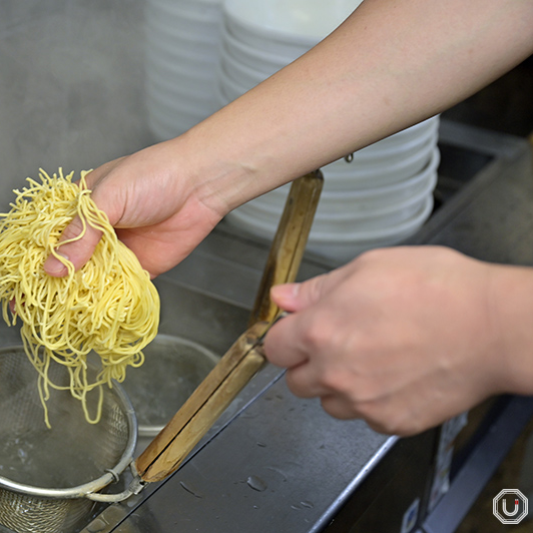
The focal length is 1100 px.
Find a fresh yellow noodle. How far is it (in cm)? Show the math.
Location: (72, 299)
Edges: (28, 178), (100, 417)
Apparent size = √((100 − 28)² + (417 − 178)²) = 250 px
Physical size ≈ 17.0 cm
Distance from the camera = focal length × physical size / apparent size = 1100 × 17.0 / 250 = 74.8 cm
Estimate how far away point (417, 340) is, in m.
0.585
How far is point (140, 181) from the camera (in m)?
0.749
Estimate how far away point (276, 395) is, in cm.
82.3
